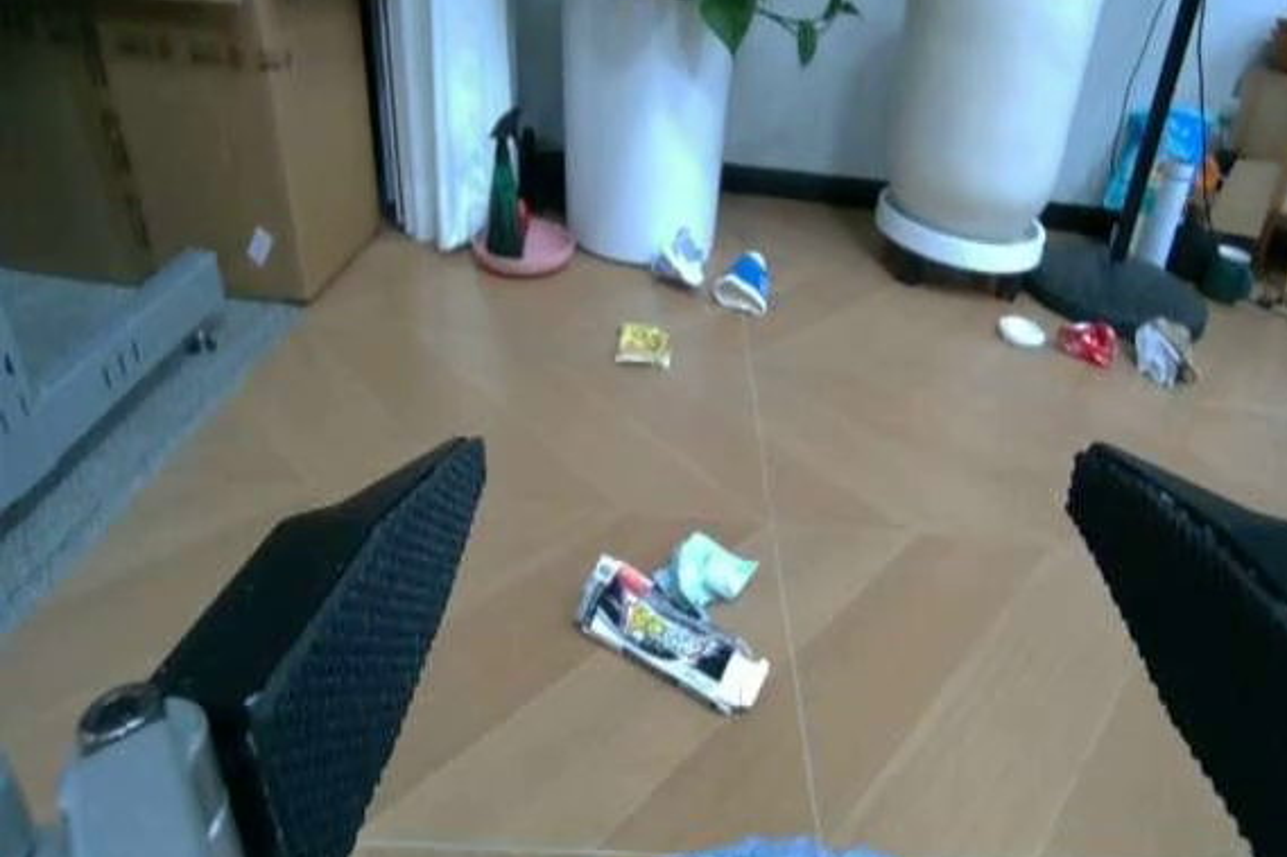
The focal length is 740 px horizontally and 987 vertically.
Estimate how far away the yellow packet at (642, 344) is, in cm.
127.8
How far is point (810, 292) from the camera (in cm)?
159.0
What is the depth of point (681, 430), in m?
1.132
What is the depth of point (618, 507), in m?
0.979
